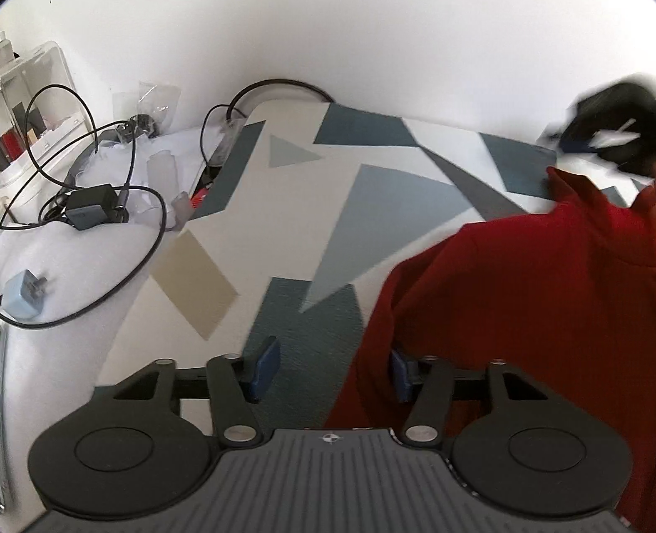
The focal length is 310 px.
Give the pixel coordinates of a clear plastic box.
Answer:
[33, 119]

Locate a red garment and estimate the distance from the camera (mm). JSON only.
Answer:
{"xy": [528, 294], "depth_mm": 157}

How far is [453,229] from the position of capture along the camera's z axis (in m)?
0.218

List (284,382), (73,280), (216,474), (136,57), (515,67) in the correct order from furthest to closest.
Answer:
1. (136,57)
2. (515,67)
3. (73,280)
4. (284,382)
5. (216,474)

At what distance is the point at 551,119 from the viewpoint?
0.904 feet

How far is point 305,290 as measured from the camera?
0.199 meters

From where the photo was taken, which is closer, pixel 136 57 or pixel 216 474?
pixel 216 474

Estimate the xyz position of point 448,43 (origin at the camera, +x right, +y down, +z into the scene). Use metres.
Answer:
(0.128, -0.239, 0.249)

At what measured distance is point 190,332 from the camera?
0.589 ft

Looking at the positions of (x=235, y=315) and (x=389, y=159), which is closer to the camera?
(x=235, y=315)

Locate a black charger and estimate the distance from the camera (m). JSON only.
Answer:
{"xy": [89, 207], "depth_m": 0.227}

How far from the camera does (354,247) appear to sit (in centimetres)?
21.7

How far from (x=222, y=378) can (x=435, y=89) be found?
1.151 feet

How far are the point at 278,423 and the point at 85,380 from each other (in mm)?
130

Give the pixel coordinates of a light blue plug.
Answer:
(25, 294)

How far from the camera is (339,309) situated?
7.40 inches

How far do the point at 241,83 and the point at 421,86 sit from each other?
0.704 feet

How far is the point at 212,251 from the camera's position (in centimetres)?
22.0

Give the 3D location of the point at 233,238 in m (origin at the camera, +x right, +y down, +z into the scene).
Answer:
(-0.072, -0.022, 0.229)

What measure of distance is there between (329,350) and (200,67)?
1.198 ft

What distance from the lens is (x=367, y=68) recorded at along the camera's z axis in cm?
29.4
